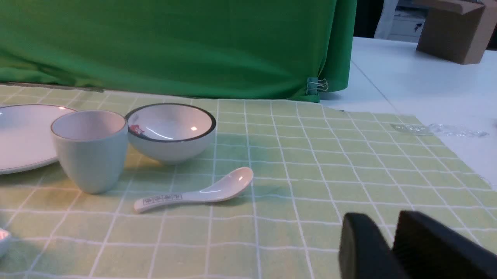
object length the cup @ x=89, y=148 - 8.7cm.
the cup @ x=89, y=148 camera distance - 32.4cm.
